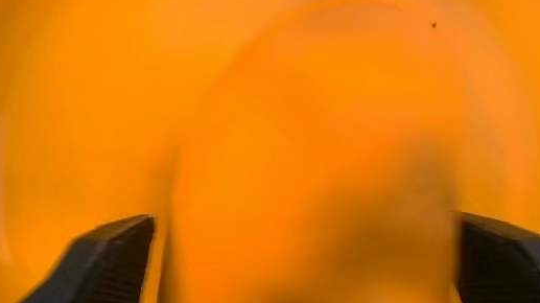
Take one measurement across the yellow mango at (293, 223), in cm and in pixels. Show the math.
True span ≈ 5.5 cm
Opposite edges: (171, 217), (454, 233)
Span in the image = √((454 - 171)² + (233 - 217)²) = 283 px
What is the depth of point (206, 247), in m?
0.07
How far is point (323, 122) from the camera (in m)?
0.07
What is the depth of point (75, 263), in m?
0.07
